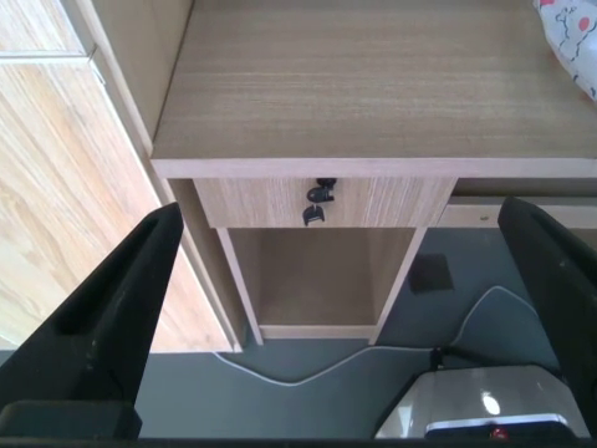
How far away from the viewer does the surface at [87, 169] sit? Report lengths in centimetres.
About 41.9 centimeters.
How far into the scene is the small black fitting at [317, 197], counting from the camera? Report lengths in centimetres.
About 44.5 centimeters.
So how far is the surface at [87, 169] from the small black fitting at [317, 197]? Report lengths in centimetres.
About 24.0 centimeters.
Less than 100 centimeters from the camera: is that where the surface at [514, 28] is? Return a boolean.
True
In three-dimensional space, how far apart are the surface at [514, 28] and the surface at [276, 301]? Report lengths in centimetres.
About 69.9 centimeters.
